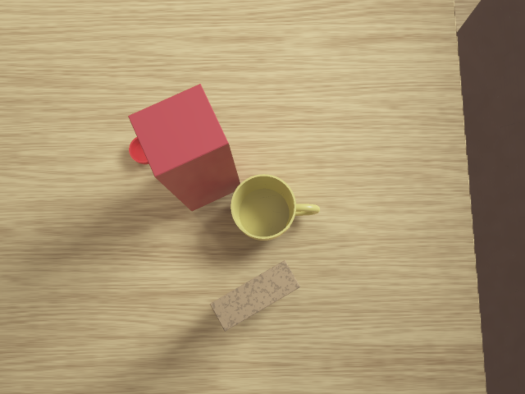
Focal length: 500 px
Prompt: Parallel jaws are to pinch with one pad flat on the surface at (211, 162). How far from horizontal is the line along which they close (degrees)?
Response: Approximately 0°.

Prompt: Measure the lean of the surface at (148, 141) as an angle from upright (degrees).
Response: Approximately 90°.

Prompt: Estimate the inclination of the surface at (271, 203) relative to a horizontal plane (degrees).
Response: Approximately 0°.

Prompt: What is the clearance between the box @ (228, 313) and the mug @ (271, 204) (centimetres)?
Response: Approximately 3.5 cm.

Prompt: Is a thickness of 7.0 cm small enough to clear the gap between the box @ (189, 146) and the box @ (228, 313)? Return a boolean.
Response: True

